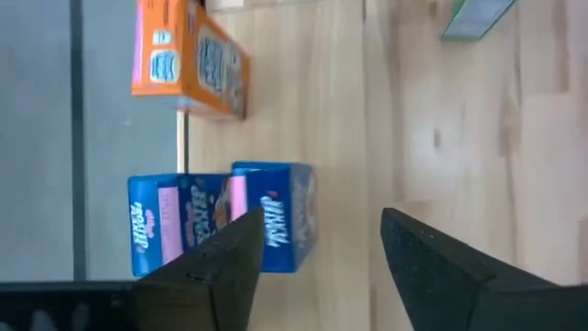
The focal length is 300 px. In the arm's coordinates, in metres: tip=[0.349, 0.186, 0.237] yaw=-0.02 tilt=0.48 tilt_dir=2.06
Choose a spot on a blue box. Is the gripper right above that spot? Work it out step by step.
Blue box: pixel (178, 211)
Going straight down, the gripper lands at: (356, 199)
Error right in the picture ~ -0.111 m
Error up in the picture ~ -0.003 m
Picture right, in the arm's axes = (cos(yaw), sin(yaw)) = (cos(-0.02), sin(-0.02)) = (1.000, -0.020)
Picture up, in the arm's axes = (-sin(yaw), cos(yaw)) = (0.020, 1.000)
Move = error right * picture right + error up * picture up = -0.111 * (1.000, -0.020) + (-0.003) * (0.020, 1.000) = (-0.111, -0.001) m
Goal = tip + move = (0.349, 0.186) + (-0.111, -0.001) = (0.238, 0.185) m
Length of the move = sqrt((-0.111)**2 + (-0.001)**2) = 0.111 m
Lined up (within 0.02 m)? 0.111 >= 0.02, so no
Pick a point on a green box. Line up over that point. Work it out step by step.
Green box: pixel (479, 14)
Going straight down, the gripper lands at: (356, 199)
Error right in the picture ~ 0.115 m
Error up in the picture ~ 0.168 m
Picture right, in the arm's axes = (cos(yaw), sin(yaw)) = (cos(-0.02), sin(-0.02)) = (1.000, -0.020)
Picture up, in the arm's axes = (-sin(yaw), cos(yaw)) = (0.020, 1.000)
Move = error right * picture right + error up * picture up = 0.115 * (1.000, -0.020) + 0.168 * (0.020, 1.000) = (0.118, 0.166) m
Goal = tip + move = (0.349, 0.186) + (0.118, 0.166) = (0.467, 0.352) m
Length of the move = sqrt(0.118**2 + 0.166**2) = 0.204 m
Lined up already (within 0.02 m)? 0.204 >= 0.02, so no
